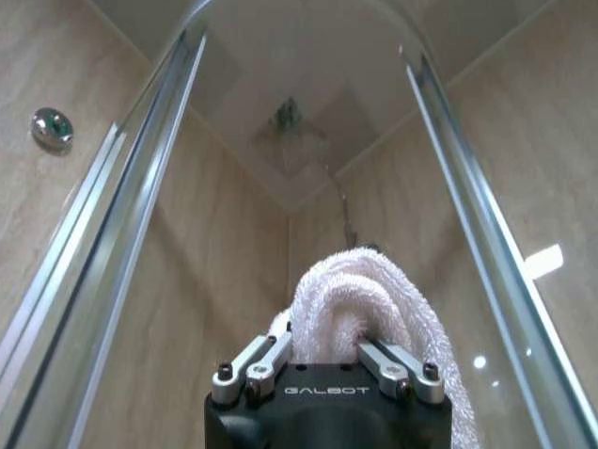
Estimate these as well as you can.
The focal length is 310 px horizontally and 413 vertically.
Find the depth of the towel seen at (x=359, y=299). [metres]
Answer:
around 0.167 metres
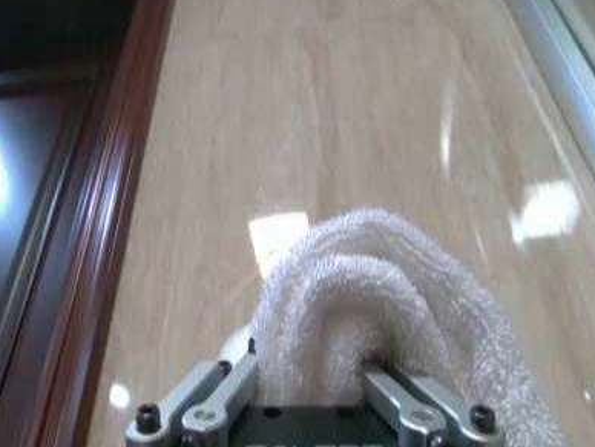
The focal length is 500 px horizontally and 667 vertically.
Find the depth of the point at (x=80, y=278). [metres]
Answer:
around 0.522 metres
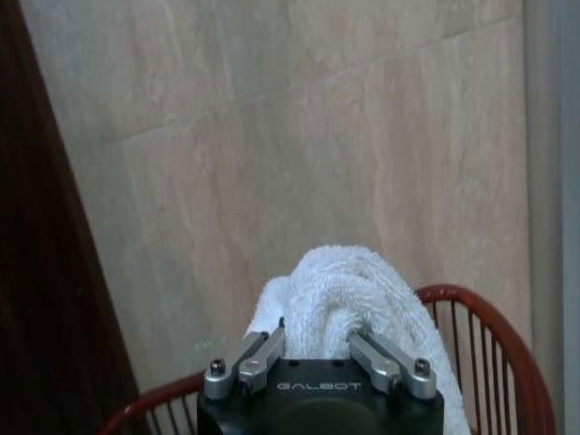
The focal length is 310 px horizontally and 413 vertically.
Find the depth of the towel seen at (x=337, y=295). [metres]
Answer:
around 0.163 metres
